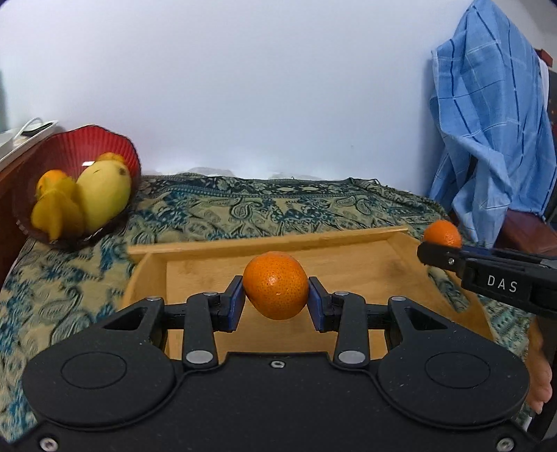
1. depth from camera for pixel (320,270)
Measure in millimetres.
297 millimetres
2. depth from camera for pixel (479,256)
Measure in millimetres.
140 millimetres
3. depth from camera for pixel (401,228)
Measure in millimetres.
368 millimetres
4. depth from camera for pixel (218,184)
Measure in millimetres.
439 millimetres
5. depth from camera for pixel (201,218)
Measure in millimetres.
360 millimetres
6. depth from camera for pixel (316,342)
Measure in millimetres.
219 millimetres
